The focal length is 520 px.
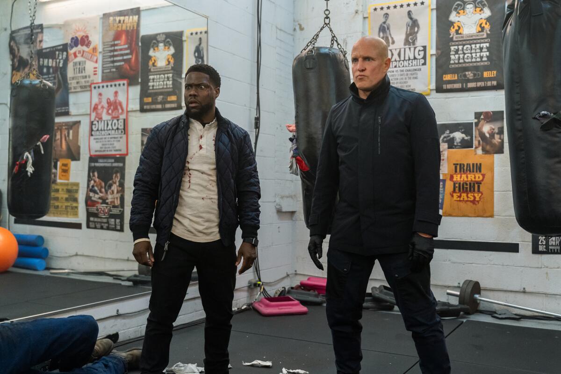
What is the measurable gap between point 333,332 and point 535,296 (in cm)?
273

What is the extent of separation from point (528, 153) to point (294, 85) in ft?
5.34

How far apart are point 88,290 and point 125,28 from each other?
1791 millimetres

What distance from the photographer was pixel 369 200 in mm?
2205

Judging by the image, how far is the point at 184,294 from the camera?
2.44m

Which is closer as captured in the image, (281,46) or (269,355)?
(269,355)

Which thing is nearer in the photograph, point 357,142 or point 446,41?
point 357,142

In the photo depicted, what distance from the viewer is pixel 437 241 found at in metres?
4.56

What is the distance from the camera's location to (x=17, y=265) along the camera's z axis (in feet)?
9.68

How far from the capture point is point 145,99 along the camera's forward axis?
372cm

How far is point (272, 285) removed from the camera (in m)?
4.88

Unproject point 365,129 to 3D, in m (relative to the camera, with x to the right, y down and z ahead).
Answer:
(0.37, -0.25, 2.24)

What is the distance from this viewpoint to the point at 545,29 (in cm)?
208

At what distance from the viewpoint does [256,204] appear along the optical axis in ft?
8.39

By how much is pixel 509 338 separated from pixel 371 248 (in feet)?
6.58

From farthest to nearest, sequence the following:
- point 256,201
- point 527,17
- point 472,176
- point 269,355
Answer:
point 472,176, point 269,355, point 256,201, point 527,17

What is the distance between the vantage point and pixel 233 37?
4.36 meters

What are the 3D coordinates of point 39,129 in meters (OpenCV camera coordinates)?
(-1.38, -0.33, 2.99)

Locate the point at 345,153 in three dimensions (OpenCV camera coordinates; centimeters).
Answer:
(29, -15, 231)

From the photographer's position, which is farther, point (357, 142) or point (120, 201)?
point (120, 201)

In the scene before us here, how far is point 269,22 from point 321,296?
2.55 meters

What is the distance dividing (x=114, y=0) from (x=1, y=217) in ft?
5.39

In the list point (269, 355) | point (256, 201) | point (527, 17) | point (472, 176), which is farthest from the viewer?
point (472, 176)
